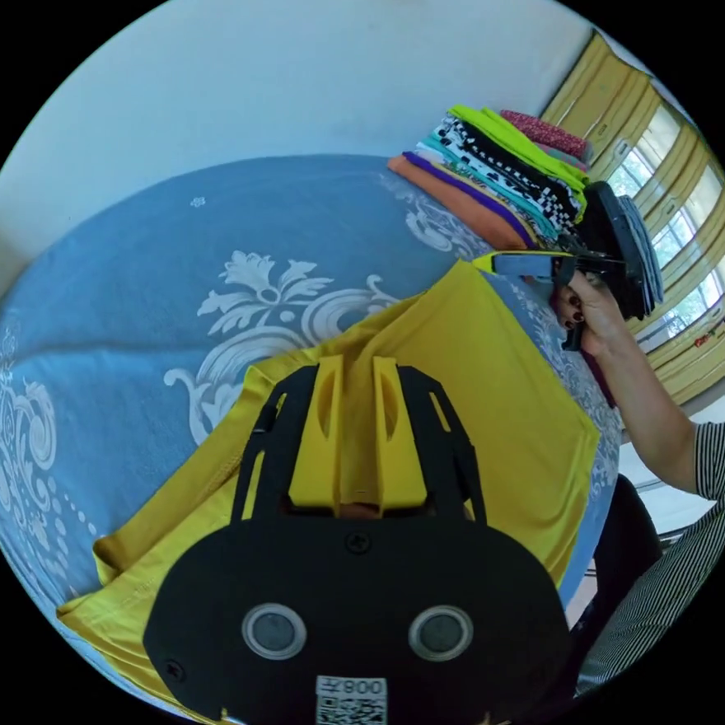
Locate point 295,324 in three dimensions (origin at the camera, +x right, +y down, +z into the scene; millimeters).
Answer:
(-92, -53, 307)

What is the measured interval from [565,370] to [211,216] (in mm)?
932

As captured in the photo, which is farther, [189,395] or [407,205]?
[407,205]

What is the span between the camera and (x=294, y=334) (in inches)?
11.85

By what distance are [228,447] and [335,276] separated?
0.296 m

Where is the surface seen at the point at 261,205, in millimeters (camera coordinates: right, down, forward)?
(-207, -326, 389)

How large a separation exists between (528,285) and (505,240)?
0.164 m

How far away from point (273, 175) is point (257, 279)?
388mm

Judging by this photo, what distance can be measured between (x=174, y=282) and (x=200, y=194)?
275 millimetres

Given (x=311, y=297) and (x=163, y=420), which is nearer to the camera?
(x=163, y=420)

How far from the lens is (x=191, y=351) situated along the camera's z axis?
0.806ft

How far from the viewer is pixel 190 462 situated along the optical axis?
19.6cm

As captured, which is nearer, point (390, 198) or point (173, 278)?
point (173, 278)

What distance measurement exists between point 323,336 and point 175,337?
20.5cm

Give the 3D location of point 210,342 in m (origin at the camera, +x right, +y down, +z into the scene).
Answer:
(-0.195, -0.027, 0.259)

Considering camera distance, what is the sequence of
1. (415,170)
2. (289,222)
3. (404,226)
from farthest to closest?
(415,170) > (404,226) > (289,222)

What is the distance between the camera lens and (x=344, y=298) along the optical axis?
0.353 metres

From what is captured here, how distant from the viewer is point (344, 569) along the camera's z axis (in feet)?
0.134

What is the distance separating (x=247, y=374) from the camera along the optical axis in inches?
9.56

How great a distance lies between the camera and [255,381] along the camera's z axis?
0.806 ft

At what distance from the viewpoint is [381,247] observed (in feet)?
1.436

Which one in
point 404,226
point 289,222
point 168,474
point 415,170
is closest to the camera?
point 168,474

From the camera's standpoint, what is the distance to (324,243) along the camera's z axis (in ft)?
1.285
